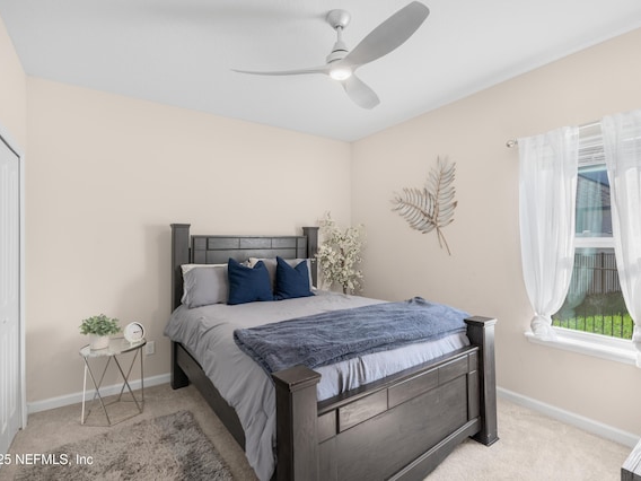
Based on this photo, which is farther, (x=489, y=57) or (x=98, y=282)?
(x=98, y=282)

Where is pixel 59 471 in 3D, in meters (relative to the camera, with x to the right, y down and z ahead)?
(-1.53, 1.35, 2.06)

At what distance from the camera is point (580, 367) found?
2388mm

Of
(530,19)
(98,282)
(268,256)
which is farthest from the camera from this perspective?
(268,256)

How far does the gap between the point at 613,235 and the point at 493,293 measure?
38.3 inches

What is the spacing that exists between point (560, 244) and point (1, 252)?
371 cm

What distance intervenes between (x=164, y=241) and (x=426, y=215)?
2.64m

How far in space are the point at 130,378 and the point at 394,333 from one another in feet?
8.59

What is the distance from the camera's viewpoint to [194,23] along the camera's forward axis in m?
2.15

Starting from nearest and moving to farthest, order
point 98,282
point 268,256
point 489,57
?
1. point 489,57
2. point 98,282
3. point 268,256

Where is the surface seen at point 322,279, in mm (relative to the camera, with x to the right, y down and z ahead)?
(27, 493, 4314)

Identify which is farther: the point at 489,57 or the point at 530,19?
the point at 489,57

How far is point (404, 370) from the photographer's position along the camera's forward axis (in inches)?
73.4

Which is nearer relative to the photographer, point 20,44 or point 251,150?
point 20,44

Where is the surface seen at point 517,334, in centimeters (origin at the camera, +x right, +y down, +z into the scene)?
(163, 78, 276)

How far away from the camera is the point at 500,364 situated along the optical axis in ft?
9.50

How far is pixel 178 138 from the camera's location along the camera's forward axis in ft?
11.3

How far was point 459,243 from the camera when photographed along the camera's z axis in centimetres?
321

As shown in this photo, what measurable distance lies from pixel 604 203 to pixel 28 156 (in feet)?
14.4

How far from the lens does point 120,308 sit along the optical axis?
3151 millimetres

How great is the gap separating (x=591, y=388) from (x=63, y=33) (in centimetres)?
428

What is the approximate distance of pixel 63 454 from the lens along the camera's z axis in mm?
2216

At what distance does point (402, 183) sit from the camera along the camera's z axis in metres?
3.87
